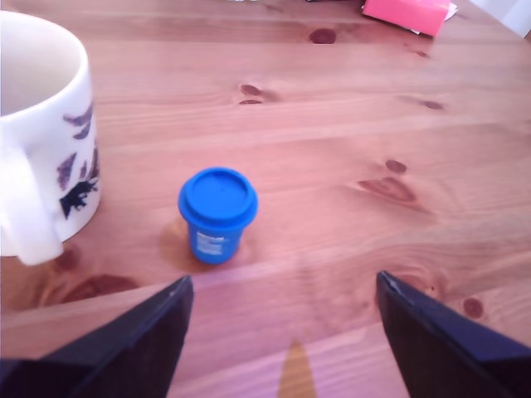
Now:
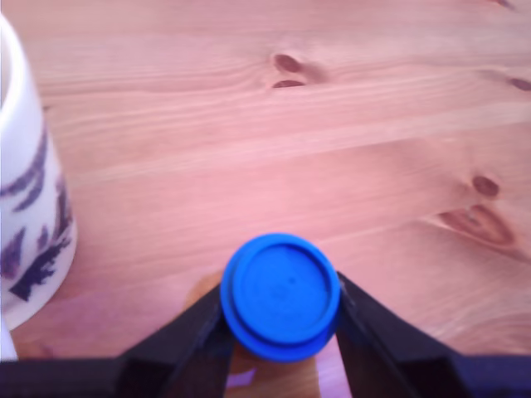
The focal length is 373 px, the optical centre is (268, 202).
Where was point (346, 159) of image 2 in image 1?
[291, 147]
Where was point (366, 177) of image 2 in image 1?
[305, 158]
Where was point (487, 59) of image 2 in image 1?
[405, 89]
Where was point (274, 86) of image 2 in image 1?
[240, 103]
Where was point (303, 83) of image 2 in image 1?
[261, 101]
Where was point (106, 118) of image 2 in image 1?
[119, 118]
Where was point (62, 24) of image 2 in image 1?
[90, 64]
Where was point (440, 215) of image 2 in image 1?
[359, 183]
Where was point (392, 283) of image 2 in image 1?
[319, 220]
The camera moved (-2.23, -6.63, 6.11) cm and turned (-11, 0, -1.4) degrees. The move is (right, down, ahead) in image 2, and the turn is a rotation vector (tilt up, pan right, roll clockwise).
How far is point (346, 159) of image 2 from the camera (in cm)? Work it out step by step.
Same point in image 1: (291, 147)
Lens distortion: small
With the camera's turn undone = (291, 147) rotated by (11, 0, 1.4) degrees = (294, 71)
Disparity in y = 71 - 159 = -88 px
Pixels from centre = 71 - 202 = -131 px
Depth = (focal length * move down - pixels from centre * move ahead) / disparity = (373 * (-6.63) - (-131) * 6.11) / (-88) = (-2472.99 - (-800.41)) / (-88) = -1672.58 / (-88) = 19.0 cm
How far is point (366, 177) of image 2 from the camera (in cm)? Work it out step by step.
Same point in image 1: (305, 158)
Lens distortion: small
With the camera's turn undone = (305, 158) rotated by (11, 0, 1.4) degrees = (309, 84)
Disparity in y = 84 - 177 = -93 px
Pixels from centre = 84 - 202 = -118 px
Depth = (focal length * move down - pixels from centre * move ahead) / disparity = (373 * (-6.63) - (-118) * 6.11) / (-93) = (-2472.99 - (-720.98)) / (-93) = -1752.01 / (-93) = 18.8 cm
